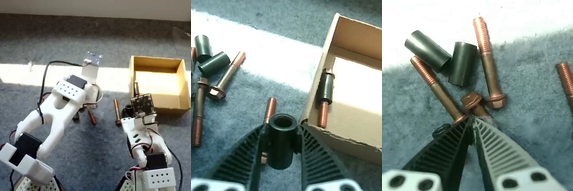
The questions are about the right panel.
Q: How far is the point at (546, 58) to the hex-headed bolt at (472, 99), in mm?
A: 73 millimetres
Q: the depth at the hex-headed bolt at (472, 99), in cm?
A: 14.6 centimetres
